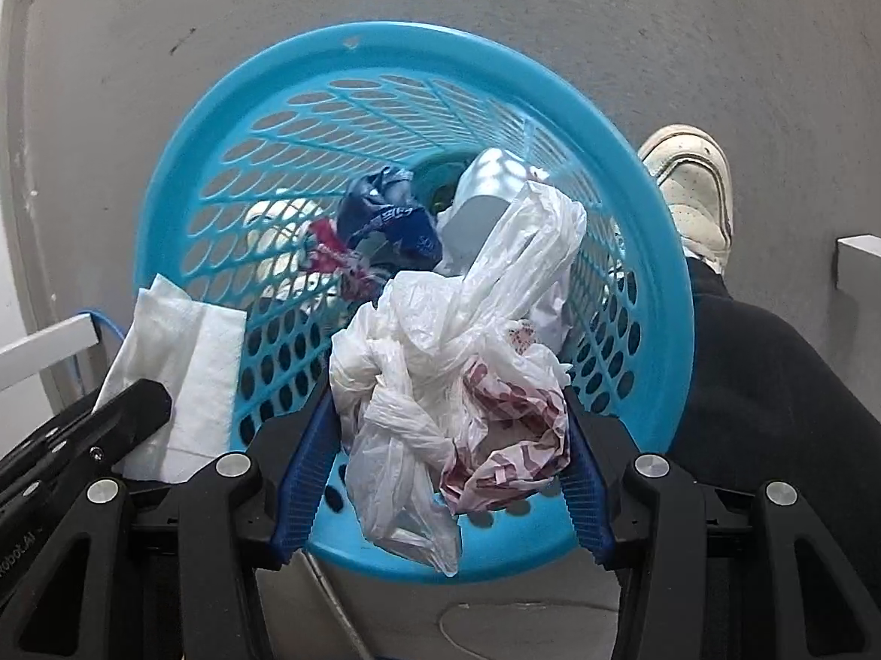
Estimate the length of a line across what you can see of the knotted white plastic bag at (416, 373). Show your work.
Actual size ~ 5.5 cm
Edge pixels: (328, 366), (568, 385)
Apparent size = sqrt((568 - 328)**2 + (385 - 366)**2) = 241 px
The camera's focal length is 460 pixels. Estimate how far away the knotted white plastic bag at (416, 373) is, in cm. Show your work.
Depth = focal length * actual size / apparent size = 460 * 5.5 / 241 = 10.5 cm
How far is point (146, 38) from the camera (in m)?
0.46
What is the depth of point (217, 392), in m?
0.15
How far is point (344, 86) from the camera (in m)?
0.19
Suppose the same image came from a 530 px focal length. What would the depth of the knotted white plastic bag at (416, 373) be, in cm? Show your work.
Depth = focal length * actual size / apparent size = 530 * 5.5 / 241 = 12.1 cm
